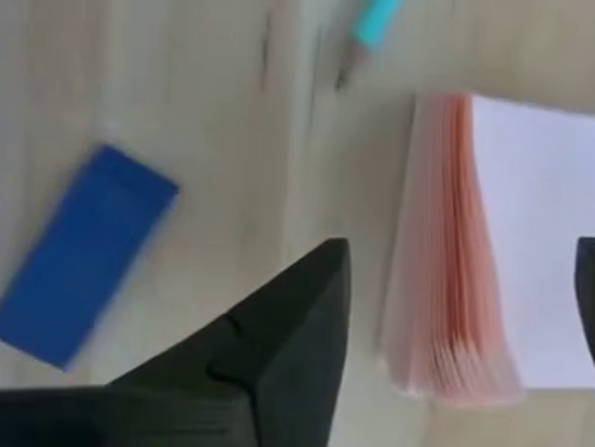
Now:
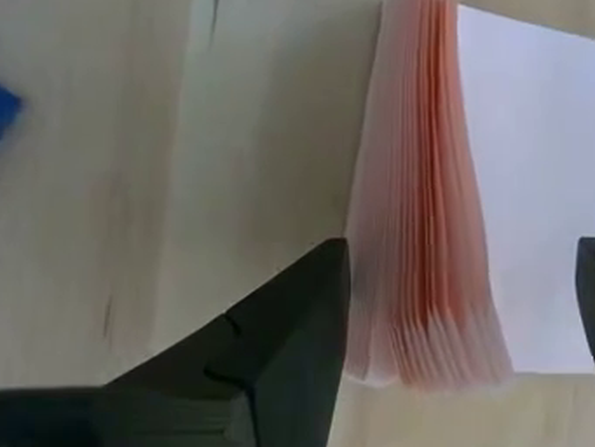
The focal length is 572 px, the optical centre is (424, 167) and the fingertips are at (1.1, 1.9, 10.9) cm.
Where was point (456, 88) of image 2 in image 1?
[472, 167]
